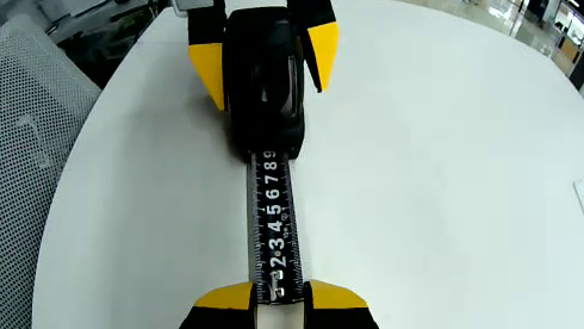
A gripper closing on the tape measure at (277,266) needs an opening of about 24 mm.
